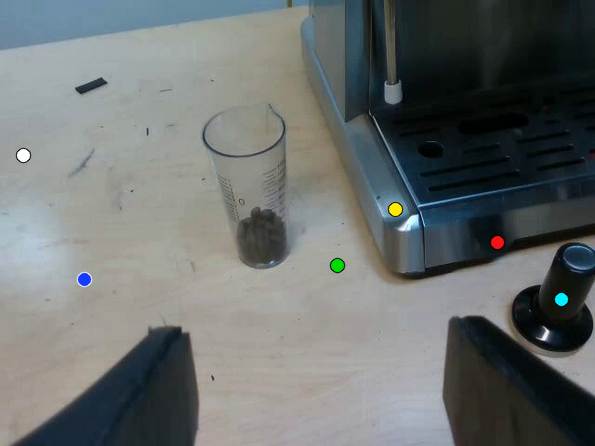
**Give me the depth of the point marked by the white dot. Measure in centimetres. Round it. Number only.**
52

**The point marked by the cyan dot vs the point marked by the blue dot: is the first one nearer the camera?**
yes

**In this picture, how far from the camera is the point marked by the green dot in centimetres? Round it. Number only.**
42

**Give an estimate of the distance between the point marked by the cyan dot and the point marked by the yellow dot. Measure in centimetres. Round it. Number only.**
11

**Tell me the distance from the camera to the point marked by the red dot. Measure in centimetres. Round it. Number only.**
39

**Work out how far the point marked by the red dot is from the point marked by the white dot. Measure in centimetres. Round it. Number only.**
42

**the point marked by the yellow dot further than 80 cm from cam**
no

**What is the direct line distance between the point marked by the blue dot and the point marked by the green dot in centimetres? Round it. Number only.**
19

